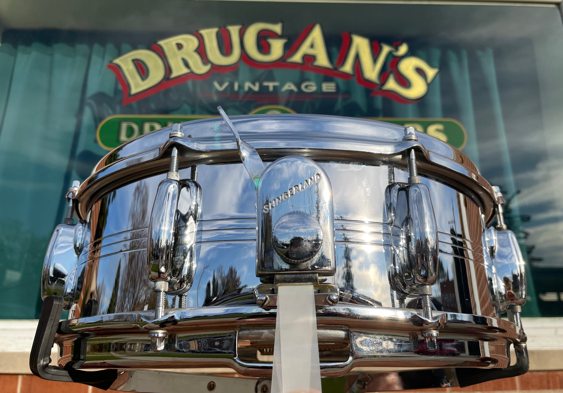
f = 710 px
How broad is the domed lug casing at 295,219 (cm)? Roughly is fine.
Answer:
5 cm
Of the two, the drum stand arm at 47,344 and the domed lug casing at 295,219, which one is farther back?
Answer:
the drum stand arm
What's the end-to-end length of the snare drum (cm)? Roughly is fine.
Answer:
38 cm
what is distance of the snare drum to the camera
Give it in cm. Roughly is fine.
Answer:
54 cm
How big is the domed lug casing at 295,219 along its longest side (cm)? Roughly is fine.
Answer:
8 cm
